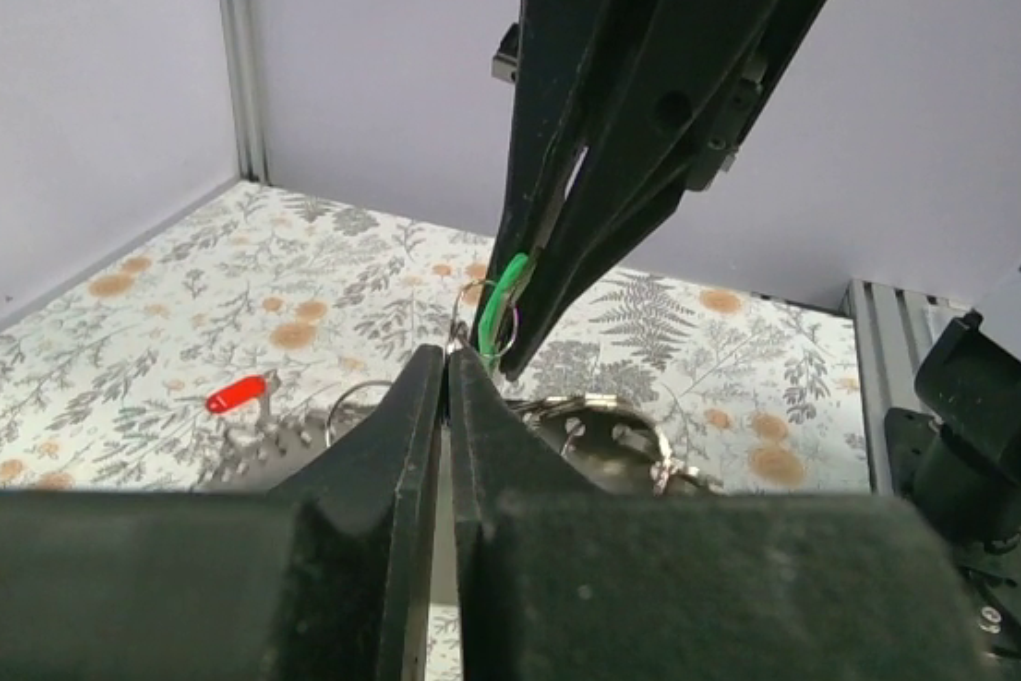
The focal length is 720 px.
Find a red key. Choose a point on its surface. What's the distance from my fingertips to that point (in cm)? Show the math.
Where the fingertips would meet: at (441, 359), depth ≈ 14.9 cm
Red key: at (248, 388), depth ≈ 57.0 cm
Forward = object depth − fingertip depth = 57.0 − 14.9 = 42.1 cm
Right of the fingertips ≈ -16.4 cm
Down from the fingertips ≈ 7.6 cm
Distance = √(forward² + right² + down²) = √(42.1² + (-16.4)² + 7.6²) = 45.8 cm
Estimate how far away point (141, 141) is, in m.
0.777
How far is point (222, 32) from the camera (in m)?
0.861
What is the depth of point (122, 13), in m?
0.715
